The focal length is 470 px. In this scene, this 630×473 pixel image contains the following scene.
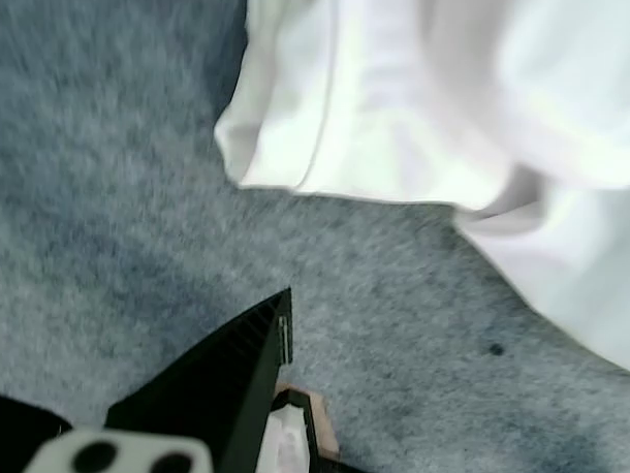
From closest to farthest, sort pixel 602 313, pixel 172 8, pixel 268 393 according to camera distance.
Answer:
pixel 268 393 < pixel 172 8 < pixel 602 313

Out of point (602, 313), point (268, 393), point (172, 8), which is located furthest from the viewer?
point (602, 313)

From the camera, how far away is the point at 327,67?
13.0cm

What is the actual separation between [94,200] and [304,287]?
9.8 centimetres

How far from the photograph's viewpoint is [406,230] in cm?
19.6

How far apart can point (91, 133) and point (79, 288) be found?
0.087 metres

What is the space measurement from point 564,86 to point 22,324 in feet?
0.874

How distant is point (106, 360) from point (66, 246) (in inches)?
3.15

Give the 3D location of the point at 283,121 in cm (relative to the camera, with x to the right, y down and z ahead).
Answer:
(-0.9, -3.4, 13.7)

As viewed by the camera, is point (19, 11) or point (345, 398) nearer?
point (19, 11)

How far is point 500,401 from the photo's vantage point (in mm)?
262

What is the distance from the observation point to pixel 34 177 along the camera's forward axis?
0.192 m

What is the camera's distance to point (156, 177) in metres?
0.187

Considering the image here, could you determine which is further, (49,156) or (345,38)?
(49,156)

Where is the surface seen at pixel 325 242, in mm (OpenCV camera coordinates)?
(5, 2, 201)

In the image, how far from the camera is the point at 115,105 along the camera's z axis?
0.562 feet

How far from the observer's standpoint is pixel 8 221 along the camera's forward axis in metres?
0.206

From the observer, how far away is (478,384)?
0.254m

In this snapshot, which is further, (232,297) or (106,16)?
(232,297)

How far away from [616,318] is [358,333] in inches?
4.36

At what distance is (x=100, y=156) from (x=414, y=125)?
122mm

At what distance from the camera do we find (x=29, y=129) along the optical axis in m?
0.179

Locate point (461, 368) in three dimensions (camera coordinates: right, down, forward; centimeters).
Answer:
(7.6, 6.8, 24.6)
